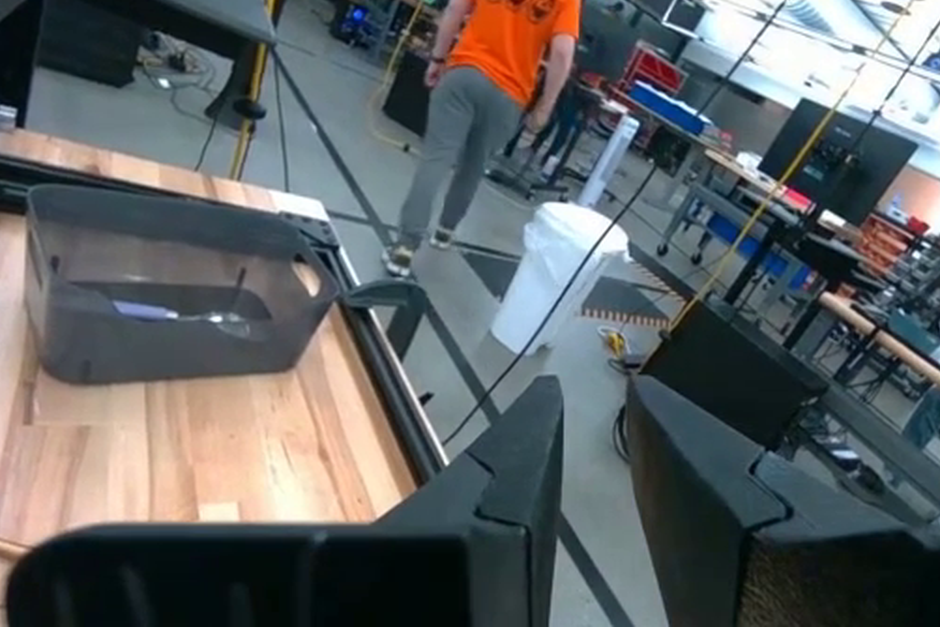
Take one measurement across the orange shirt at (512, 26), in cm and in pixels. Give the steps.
Actual span: about 43.8 cm
Edge pixels: (465, 23), (578, 31)
Span in pixels = sqrt((578 - 465)^2 + (31 - 23)^2) = 113 px
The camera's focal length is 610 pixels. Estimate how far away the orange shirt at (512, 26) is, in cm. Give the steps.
Distance = focal length * actual span / span in pixels = 610 * 43.8 / 113 = 236.4 cm
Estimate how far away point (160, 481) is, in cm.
37.5
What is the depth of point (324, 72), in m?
5.068
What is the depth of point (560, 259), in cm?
232.9
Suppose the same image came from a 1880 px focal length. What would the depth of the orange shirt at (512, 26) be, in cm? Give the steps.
Distance = focal length * actual span / span in pixels = 1880 * 43.8 / 113 = 728.7 cm
